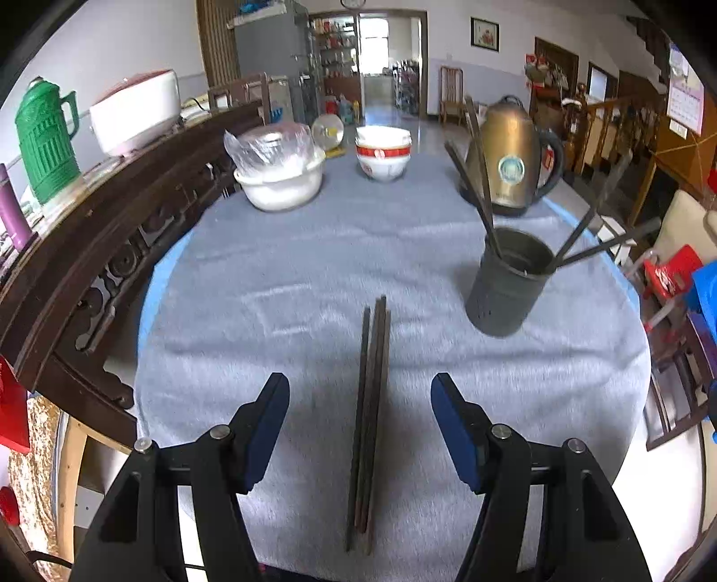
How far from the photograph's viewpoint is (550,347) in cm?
26.9

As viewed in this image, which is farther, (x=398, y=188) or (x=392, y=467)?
(x=398, y=188)

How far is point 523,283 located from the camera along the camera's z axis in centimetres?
21.8

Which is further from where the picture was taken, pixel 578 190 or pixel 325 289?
pixel 578 190

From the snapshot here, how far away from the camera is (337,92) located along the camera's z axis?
322.2cm

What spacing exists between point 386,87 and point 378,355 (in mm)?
4975

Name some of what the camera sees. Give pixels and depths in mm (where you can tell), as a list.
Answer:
- dark carved sideboard (89,250)
- plastic-covered white bowl (280,172): 417 mm
- grey tablecloth (291,286): 353 mm
- dark metal utensil holder (508,282): 227 mm
- brass kettle (511,156): 373 mm

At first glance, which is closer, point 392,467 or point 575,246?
point 392,467

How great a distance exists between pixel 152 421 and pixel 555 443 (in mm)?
424

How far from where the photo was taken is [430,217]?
0.449 meters

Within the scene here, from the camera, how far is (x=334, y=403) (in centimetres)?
24.7

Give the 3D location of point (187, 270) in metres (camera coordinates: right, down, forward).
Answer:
(-0.279, -0.061, 0.388)

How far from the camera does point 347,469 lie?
0.204m

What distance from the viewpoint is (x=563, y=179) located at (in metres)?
2.168

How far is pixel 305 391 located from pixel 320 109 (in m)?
3.731

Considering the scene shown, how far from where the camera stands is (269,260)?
1.289 feet

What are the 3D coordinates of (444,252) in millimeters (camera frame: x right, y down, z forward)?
(128, -81, 386)

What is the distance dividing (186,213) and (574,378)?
2.401 feet
